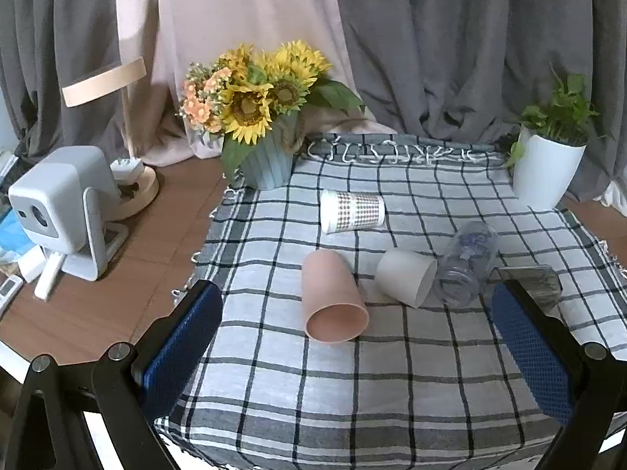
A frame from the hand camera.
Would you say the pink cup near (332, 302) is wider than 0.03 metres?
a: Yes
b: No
a
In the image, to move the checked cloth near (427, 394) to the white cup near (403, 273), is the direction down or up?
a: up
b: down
a
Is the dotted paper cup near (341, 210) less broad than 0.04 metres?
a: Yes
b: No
b
